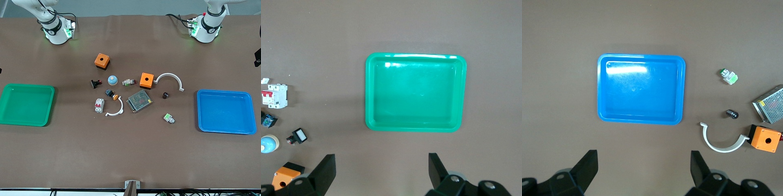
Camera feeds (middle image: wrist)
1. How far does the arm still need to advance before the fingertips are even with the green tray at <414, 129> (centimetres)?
That'd be 37.2 cm.
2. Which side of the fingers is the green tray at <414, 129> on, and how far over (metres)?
0.089 m to the right to line up with the green tray at <414, 129>.
